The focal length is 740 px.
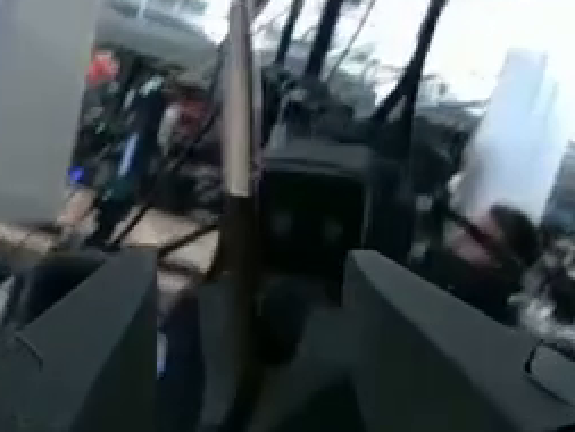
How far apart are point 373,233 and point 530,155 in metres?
5.04

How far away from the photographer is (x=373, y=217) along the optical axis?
0.27m

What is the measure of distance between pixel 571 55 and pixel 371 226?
16.766ft

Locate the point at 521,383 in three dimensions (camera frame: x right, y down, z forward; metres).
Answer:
(0.021, 0.015, 0.071)

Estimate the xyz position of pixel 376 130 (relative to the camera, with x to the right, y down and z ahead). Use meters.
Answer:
(0.037, -0.037, 0.319)

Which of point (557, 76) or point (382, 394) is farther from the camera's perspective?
point (557, 76)

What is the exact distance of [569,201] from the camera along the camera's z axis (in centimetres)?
507.2

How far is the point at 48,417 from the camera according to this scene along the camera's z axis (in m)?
0.06

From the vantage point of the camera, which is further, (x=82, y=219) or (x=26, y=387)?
(x=82, y=219)

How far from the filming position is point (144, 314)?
3.30 inches

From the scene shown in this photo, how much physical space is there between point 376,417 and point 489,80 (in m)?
5.17

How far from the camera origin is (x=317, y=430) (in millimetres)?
202

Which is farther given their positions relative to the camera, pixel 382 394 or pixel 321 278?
pixel 321 278

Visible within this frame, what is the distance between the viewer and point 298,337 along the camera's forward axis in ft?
0.77

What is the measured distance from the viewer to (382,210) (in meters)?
0.27

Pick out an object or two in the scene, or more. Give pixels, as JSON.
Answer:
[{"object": "brush", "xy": [237, 85]}]

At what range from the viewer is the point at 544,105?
16.405ft
